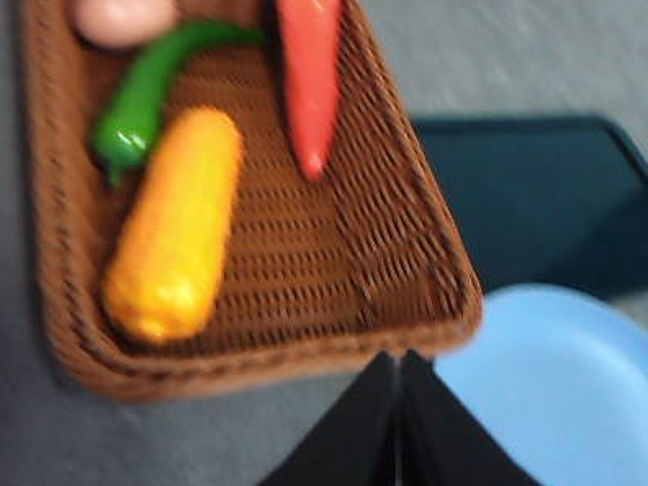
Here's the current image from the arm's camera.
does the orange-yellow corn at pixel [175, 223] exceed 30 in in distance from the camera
No
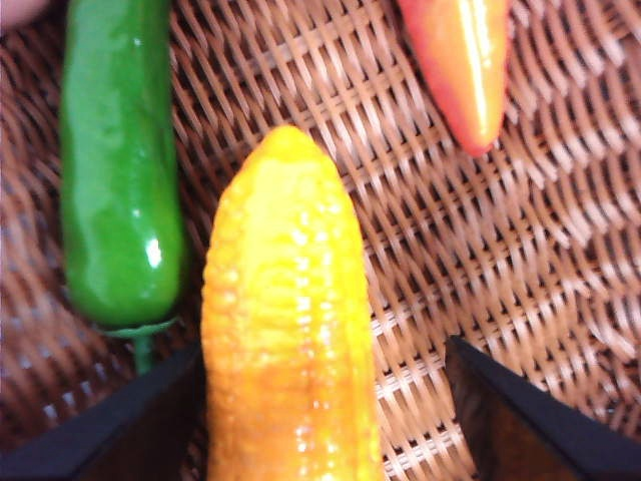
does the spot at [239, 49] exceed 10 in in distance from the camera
No
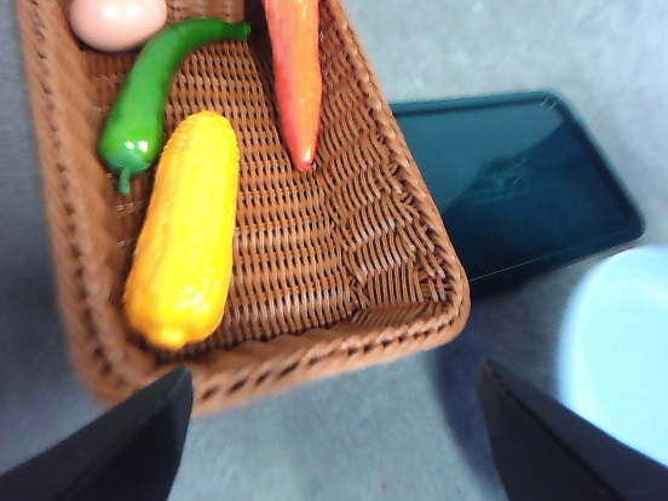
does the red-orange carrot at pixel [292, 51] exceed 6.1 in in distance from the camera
Yes
